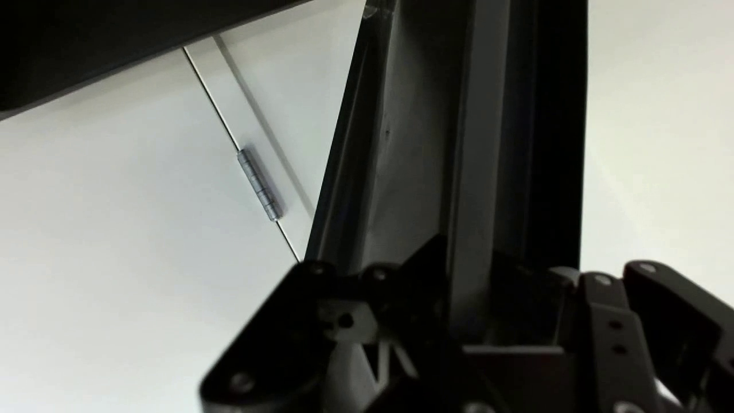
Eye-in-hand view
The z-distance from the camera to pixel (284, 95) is 72.3cm.
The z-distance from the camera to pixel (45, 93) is 52.9cm.
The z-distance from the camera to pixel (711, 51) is 92.4cm.
